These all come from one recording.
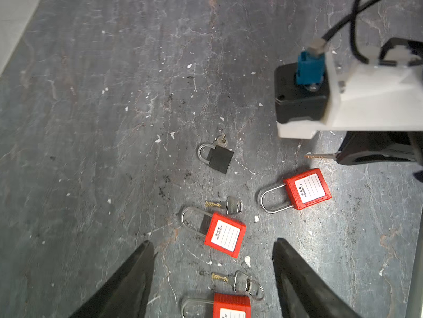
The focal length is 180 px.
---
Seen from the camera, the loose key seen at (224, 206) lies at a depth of 25 cm.
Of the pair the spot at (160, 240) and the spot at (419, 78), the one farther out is the spot at (160, 240).
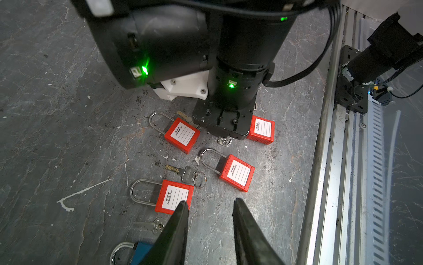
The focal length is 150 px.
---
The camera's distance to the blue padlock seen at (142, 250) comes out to 18 cm.
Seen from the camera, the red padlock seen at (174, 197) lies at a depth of 20 cm.
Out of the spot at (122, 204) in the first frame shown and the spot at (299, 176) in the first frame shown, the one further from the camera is the spot at (122, 204) in the first frame shown.
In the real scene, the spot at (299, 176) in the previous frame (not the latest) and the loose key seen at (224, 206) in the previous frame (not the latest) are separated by 11 cm, point to point.
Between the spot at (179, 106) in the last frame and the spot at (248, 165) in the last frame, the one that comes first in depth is the spot at (248, 165) in the last frame.
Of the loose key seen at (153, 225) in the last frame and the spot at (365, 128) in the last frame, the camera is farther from the spot at (365, 128) in the last frame.
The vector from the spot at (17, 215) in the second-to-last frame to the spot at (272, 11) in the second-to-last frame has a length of 51 cm.
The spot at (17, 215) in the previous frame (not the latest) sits 29 cm from the camera.
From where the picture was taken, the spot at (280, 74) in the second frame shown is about 35 cm away.
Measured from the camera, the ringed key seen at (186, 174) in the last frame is 23 cm away.
